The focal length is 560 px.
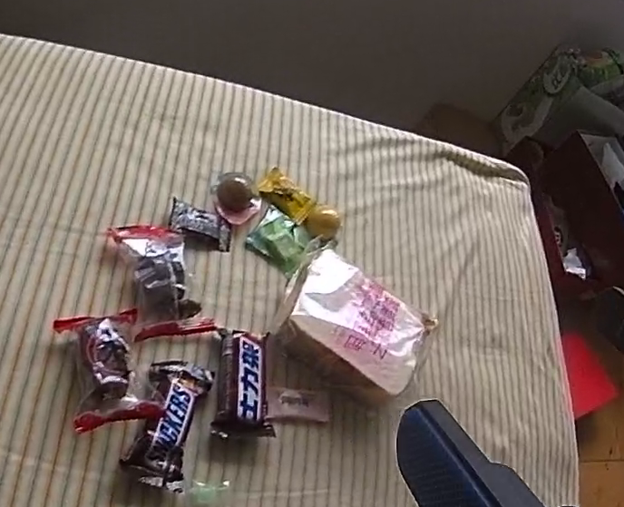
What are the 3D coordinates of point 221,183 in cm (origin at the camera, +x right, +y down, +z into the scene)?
(-7.0, -5.5, 43.2)

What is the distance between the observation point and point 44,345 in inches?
12.50

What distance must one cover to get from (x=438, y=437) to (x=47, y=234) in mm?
329

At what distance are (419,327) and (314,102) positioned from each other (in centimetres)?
76.9

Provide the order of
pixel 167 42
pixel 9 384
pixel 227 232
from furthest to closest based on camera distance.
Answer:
pixel 167 42 > pixel 227 232 > pixel 9 384

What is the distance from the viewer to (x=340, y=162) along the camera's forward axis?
1.680ft

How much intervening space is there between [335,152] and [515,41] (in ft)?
2.17

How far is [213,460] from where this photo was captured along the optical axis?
334 mm

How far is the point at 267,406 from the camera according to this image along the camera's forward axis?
0.36 metres

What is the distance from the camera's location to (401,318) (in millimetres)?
409

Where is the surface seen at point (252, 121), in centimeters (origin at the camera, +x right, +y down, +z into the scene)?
(-5.1, -11.7, 48.9)

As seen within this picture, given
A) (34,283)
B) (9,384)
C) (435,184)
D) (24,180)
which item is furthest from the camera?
(435,184)

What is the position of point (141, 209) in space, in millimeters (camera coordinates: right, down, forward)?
(-126, -33, 399)

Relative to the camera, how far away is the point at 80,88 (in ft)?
1.40

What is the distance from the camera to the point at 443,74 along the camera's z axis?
1036 millimetres

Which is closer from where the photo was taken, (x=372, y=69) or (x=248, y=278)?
(x=248, y=278)

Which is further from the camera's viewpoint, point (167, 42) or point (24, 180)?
point (167, 42)

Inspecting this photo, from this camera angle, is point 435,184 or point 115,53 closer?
point 435,184

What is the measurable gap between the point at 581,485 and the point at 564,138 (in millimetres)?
632

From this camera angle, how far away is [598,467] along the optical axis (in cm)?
84.8

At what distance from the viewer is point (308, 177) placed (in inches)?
19.12

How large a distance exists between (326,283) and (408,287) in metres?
0.11

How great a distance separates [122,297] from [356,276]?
170 millimetres
